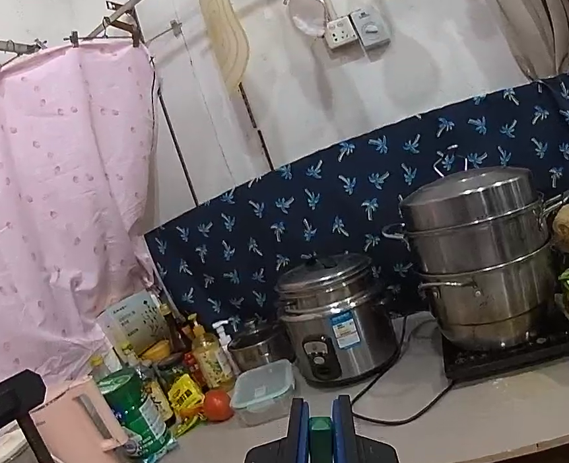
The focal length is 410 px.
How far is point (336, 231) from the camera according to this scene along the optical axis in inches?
43.63

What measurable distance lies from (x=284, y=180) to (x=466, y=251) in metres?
0.583

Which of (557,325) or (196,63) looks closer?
(557,325)

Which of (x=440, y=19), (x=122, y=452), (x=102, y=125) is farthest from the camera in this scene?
(x=102, y=125)

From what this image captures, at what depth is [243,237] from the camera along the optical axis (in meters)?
1.205

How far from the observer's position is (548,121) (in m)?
0.869

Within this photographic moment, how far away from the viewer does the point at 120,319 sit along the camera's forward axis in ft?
3.685

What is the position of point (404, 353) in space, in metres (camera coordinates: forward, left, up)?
(0.917, -0.286, -0.287)

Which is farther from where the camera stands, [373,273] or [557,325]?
[373,273]

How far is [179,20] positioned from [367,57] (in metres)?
0.656

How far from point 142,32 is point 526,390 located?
1.555 m

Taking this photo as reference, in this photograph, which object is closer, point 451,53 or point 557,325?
point 557,325

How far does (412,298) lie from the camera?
109.9 cm

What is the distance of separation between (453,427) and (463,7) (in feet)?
3.692

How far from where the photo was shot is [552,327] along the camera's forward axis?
2.152 feet

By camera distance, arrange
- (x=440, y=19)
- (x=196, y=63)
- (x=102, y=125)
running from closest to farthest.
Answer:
(x=440, y=19) → (x=102, y=125) → (x=196, y=63)

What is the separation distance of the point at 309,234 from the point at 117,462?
759 mm

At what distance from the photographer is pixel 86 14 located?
1.305m

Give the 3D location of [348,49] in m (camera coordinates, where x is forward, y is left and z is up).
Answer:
(1.132, -0.175, 0.553)

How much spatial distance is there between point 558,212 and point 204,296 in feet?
3.449

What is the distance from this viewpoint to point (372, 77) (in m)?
1.125

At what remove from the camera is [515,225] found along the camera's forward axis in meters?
0.631

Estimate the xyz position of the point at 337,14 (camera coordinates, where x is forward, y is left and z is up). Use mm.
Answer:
(1122, -142, 671)
